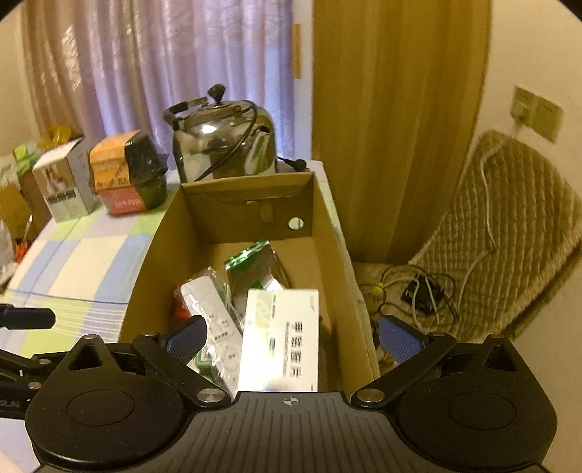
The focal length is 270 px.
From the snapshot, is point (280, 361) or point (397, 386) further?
point (280, 361)

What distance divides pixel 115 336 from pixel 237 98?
1370 mm

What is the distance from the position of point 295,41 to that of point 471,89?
0.616 meters

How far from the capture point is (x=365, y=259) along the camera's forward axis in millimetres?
986

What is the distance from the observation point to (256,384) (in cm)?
21.9

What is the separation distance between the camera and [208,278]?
1.026ft

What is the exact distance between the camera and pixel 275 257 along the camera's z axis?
37.4cm

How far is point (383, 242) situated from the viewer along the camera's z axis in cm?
93.6

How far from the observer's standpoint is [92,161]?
449 millimetres

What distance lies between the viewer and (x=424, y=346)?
3.22 inches

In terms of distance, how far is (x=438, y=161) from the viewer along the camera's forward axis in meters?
0.716

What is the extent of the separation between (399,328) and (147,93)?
1.647 metres

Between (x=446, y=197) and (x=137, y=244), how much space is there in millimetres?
907

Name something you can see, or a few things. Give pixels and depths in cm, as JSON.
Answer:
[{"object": "medicine carton", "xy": [282, 334], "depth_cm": 24.5}, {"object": "cardboard box", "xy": [251, 203], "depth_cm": 42.3}]

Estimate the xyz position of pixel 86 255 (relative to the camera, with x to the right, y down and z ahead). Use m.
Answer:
(-0.442, 0.006, 0.469)

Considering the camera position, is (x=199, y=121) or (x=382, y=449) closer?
(x=382, y=449)

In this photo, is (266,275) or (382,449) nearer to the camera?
(382,449)

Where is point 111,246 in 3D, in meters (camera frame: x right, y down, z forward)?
(-0.375, -0.012, 0.484)
